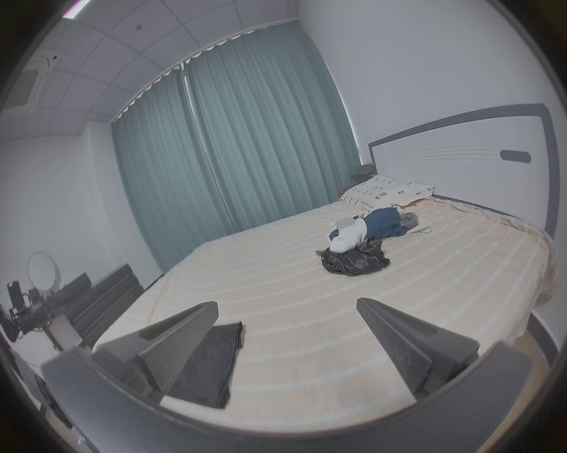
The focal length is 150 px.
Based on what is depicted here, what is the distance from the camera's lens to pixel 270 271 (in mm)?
655

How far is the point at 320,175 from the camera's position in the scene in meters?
1.679

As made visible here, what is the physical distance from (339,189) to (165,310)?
190.9cm

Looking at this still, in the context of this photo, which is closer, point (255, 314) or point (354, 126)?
point (255, 314)

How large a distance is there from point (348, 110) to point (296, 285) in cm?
184.7

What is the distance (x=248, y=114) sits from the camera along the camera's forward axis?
1461 millimetres

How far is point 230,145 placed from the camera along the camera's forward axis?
157.3 centimetres

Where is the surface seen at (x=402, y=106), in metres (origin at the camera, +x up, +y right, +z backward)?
(0.796, 0.786, -0.682)

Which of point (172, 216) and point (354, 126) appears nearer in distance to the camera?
point (354, 126)

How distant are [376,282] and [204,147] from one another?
2.022 meters

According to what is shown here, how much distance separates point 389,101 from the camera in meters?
0.757

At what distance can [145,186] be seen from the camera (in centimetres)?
169.6

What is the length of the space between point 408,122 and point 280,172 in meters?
1.299

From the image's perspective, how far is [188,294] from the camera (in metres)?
0.653

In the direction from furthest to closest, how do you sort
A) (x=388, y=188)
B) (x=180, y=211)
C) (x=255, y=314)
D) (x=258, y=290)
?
(x=180, y=211), (x=388, y=188), (x=258, y=290), (x=255, y=314)

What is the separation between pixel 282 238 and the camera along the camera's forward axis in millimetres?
995

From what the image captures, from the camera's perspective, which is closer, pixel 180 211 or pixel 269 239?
pixel 269 239

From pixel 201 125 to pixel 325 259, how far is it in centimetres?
197.6

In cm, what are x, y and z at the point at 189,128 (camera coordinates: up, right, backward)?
(120.7, -114.5, -148.7)

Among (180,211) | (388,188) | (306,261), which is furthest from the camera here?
(180,211)

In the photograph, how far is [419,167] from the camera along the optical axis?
0.747 meters

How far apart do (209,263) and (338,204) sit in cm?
112.4

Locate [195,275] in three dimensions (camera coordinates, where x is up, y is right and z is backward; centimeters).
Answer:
(-30.2, -55.4, -86.0)
